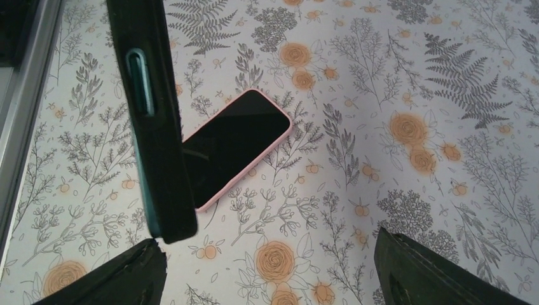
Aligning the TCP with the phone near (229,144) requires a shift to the left.
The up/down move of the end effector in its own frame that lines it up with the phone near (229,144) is 4.8 cm down.
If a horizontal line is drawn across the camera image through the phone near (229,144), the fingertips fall below it.
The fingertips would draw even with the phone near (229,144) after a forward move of 20.6 cm.
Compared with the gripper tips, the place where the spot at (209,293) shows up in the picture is lower.
